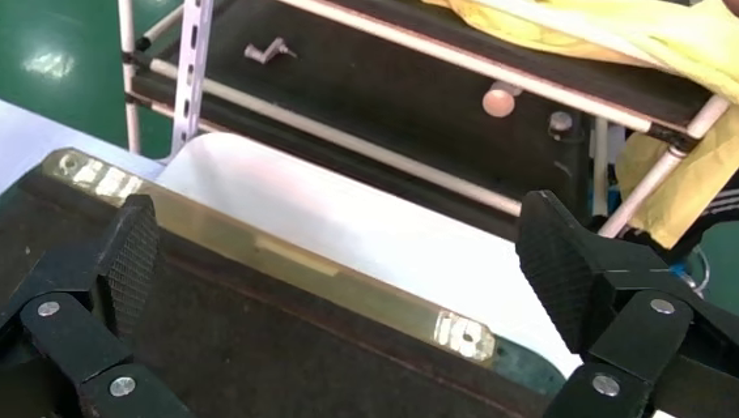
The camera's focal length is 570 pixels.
Which lies at a shorter distance from the camera: the surface at (389, 210) or the brass side strip near (271, 252)? -> brass side strip near (271, 252)
Is the surface at (462, 244) nearer the camera than the surface at (254, 340), or is it the reverse? -> surface at (254, 340)
Report the depth value at the surface at (154, 79). I need it in mm. -> 1239
